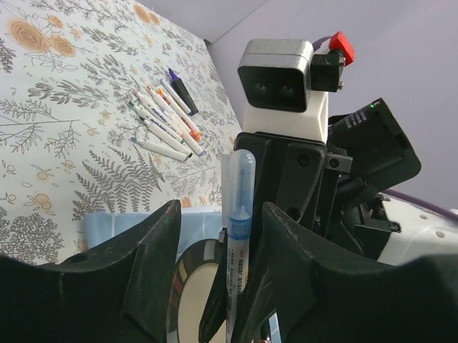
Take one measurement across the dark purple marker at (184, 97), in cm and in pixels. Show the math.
Real size ≈ 10.0 cm
Edges: (168, 68), (194, 114)
Size in the image = √((194 - 168)² + (114 - 68)²) = 53 px
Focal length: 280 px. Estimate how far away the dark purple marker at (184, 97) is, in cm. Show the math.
Depth = focal length × real size / size in the image = 280 × 10.0 / 53 = 52.8 cm
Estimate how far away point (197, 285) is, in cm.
36.6
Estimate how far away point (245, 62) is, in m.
0.166
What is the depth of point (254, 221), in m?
0.172
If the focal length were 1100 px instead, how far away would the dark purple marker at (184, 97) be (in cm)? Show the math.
Depth = focal length × real size / size in the image = 1100 × 10.0 / 53 = 207.5 cm
